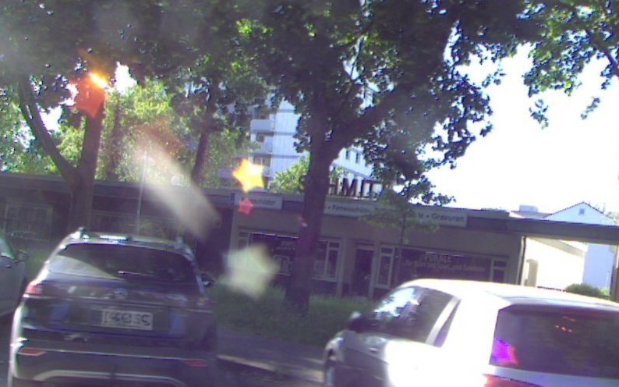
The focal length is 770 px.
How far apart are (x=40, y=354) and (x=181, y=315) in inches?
44.1

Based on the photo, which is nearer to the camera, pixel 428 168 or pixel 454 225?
pixel 428 168

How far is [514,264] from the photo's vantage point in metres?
26.5

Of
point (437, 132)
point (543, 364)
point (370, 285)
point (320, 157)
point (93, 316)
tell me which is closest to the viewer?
point (543, 364)

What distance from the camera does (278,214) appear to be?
31.7 metres

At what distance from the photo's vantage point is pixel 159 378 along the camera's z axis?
6.10 metres

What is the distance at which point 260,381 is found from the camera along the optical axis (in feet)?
29.2

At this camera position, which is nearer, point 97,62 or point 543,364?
point 543,364

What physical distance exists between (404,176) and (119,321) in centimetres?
1326

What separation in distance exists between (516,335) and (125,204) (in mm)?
33447

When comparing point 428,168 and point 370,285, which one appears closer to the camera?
point 428,168

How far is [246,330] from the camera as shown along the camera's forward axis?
41.4 ft

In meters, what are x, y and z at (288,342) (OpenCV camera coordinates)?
(-0.32, 2.24, 11.87)

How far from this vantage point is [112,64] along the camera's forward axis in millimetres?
12225

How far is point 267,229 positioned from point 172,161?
119 ft

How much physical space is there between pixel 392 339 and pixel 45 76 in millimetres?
9934

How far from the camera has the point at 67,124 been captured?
14117 millimetres

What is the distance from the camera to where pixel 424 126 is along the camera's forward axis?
17988 mm

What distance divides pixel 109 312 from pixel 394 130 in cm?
1346

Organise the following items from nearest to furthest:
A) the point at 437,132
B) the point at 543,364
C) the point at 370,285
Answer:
1. the point at 543,364
2. the point at 437,132
3. the point at 370,285

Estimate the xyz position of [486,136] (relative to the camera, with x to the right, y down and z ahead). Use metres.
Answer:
(3.78, -1.15, 16.50)

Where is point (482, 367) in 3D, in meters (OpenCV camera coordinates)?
(0.97, 0.94, 4.19)

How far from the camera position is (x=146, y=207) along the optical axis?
117ft
